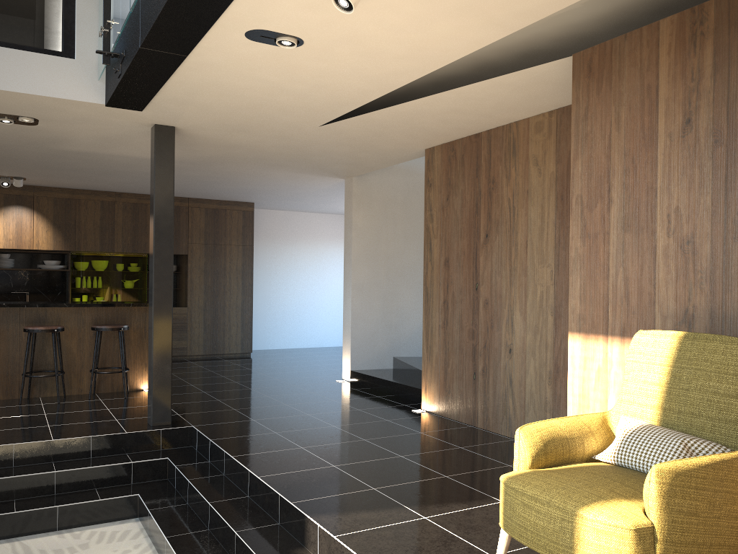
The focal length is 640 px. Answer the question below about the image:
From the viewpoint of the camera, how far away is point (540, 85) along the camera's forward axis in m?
4.45

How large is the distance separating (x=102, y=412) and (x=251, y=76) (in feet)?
12.4

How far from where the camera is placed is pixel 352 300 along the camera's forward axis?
8417 millimetres

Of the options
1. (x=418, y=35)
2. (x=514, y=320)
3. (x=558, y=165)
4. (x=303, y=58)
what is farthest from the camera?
(x=514, y=320)

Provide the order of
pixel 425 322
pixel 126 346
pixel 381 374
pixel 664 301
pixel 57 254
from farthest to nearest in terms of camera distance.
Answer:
pixel 57 254 > pixel 381 374 > pixel 126 346 > pixel 425 322 > pixel 664 301

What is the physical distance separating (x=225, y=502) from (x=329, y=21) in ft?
10.1

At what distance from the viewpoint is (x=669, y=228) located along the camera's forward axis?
3.26m

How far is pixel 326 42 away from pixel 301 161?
12.0 ft

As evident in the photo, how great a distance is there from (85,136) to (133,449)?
10.0ft

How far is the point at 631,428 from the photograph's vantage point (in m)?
2.89

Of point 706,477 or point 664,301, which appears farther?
point 664,301

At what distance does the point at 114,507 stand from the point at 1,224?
243 inches

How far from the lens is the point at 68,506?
472 cm

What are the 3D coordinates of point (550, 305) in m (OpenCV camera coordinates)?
(1.44, 0.16, 5.06)

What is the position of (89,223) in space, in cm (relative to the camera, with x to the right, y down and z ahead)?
(-434, -96, 993)

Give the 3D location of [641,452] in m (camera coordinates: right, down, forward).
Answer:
(1.17, 0.72, 2.75)

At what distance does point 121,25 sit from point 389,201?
4.96m

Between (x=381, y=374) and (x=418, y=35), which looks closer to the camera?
(x=418, y=35)

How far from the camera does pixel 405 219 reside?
28.4 ft

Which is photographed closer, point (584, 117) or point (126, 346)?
point (584, 117)

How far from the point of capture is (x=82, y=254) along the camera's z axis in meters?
10.3

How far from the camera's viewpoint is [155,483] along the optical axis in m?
5.23

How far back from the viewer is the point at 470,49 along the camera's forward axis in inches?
149
